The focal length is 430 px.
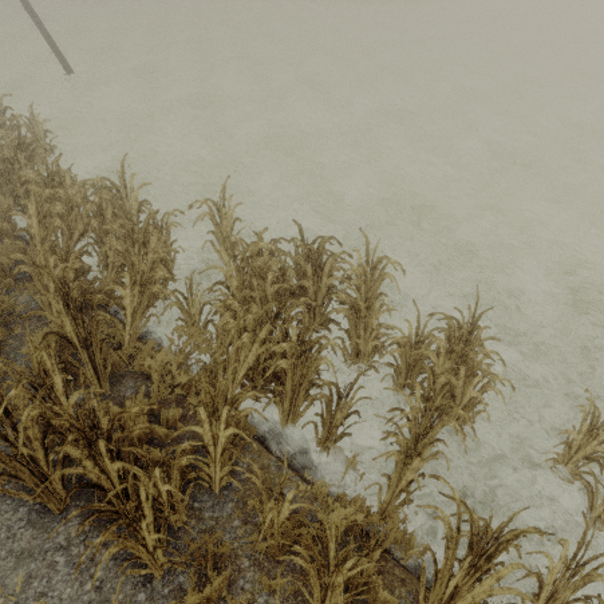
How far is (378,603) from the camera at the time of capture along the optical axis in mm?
3879

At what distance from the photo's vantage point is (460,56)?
1036 inches

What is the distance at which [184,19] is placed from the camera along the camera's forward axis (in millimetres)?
32519

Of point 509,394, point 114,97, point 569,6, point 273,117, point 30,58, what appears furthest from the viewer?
point 569,6

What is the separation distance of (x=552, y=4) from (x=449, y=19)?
88.2 feet

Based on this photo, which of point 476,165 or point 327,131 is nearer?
point 476,165

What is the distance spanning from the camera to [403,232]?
10.1m

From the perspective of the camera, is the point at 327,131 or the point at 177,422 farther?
the point at 327,131

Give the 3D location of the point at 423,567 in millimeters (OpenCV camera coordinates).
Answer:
(1038, 2242, 3528)

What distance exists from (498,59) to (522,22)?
63.2 feet

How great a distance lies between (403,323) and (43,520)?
5.69 metres

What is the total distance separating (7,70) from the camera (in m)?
20.6

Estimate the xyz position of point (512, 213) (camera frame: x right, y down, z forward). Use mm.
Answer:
(5650, -2362, 11014)

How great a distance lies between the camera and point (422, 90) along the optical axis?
20270 millimetres

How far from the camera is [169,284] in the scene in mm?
8319

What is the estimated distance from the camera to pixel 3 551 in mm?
4415

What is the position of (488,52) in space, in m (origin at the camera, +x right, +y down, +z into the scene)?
(12.44, -16.55, 27.56)

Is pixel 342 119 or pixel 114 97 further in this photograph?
pixel 114 97

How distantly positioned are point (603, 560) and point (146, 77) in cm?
2292

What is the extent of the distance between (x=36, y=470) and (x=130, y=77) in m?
20.5

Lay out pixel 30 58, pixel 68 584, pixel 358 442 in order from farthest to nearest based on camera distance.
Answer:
pixel 30 58 → pixel 358 442 → pixel 68 584

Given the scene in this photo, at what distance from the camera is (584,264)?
9191mm

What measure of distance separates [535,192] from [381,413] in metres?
9.58
